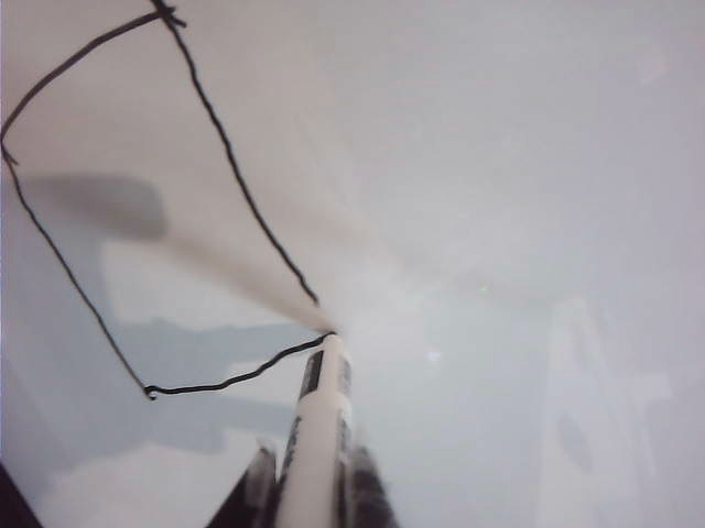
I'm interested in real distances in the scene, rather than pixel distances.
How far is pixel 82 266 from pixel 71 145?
56 millimetres

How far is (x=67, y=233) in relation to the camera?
23.1 centimetres

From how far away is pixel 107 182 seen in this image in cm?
21.5

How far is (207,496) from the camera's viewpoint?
0.25 m

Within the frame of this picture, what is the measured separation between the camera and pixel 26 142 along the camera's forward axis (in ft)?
0.73

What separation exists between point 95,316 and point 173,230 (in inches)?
2.58

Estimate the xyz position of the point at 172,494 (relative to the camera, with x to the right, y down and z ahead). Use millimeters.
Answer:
(-98, 122, 264)

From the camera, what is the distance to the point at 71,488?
0.29 meters

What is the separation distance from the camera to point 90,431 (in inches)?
10.72

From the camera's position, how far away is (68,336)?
0.833 feet

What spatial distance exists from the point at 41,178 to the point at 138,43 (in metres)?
0.08

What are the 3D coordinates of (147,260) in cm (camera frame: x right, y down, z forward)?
(-9.5, -0.1, 22.5)

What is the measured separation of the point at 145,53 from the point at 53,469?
24.5cm

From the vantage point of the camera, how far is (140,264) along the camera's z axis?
8.89 inches

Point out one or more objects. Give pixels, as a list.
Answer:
- rectangle (225, 143)
- pen (317, 440)
